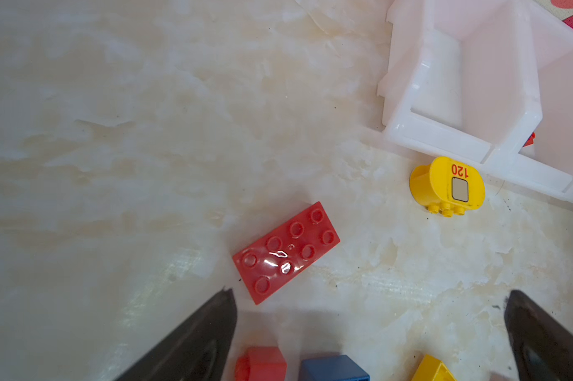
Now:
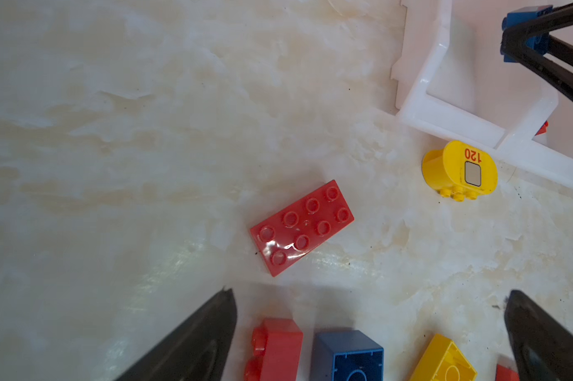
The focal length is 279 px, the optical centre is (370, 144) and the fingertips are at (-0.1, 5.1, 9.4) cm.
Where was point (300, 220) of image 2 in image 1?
[284, 245]
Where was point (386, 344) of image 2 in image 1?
[374, 369]
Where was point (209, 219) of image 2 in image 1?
[191, 247]
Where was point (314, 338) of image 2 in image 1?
[300, 366]
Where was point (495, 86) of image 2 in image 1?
[481, 101]
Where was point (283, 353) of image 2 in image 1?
out of view
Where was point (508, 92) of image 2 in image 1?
[494, 106]
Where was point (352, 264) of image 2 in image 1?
[339, 285]
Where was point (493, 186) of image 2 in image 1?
[480, 201]
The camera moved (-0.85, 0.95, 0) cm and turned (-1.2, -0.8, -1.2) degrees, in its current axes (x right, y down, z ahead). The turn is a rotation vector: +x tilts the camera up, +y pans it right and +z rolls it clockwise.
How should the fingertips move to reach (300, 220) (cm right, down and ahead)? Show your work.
Match in image 1: (284, 245)
Lens distortion: small, but non-square pixels can throw off triangulation
Depth ≈ 18.7 cm
Right of the camera ≈ -4.7 cm
Down from the camera ≈ 4.8 cm
From the fingertips = (right, down, depth) - fingertips = (-4.7, 4.8, 18.7) - (-0.1, 5.1, 9.4) = (-4.6, -0.3, 9.3) cm
Between the fingers? no
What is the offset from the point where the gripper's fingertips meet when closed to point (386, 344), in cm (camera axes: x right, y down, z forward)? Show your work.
Match in image 1: (374, 369)
Lens distortion: small, but non-square pixels can throw off triangulation
Depth ≈ 20.9 cm
Right of the camera ≈ 1.3 cm
Down from the camera ≈ 14.1 cm
From the fingertips = (right, down, depth) - fingertips = (1.3, 14.1, 20.9) - (-0.1, 5.1, 9.4) = (1.4, 9.0, 11.5) cm
Between the fingers? no
